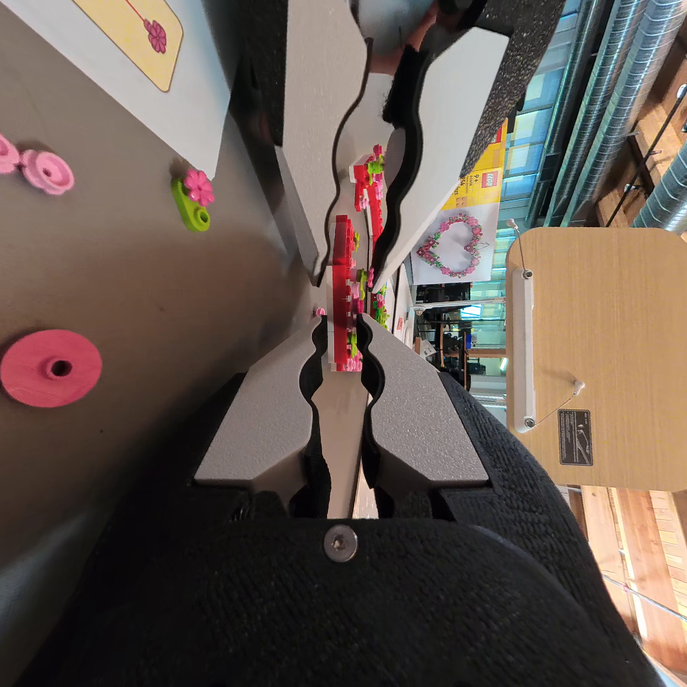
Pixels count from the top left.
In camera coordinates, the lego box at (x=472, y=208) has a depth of 18in.
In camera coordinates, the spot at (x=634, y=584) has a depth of 148in.
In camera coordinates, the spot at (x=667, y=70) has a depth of 138in.
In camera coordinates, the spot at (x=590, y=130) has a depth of 177in.
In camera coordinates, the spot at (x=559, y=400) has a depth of 15in.
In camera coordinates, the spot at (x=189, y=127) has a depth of 4in.
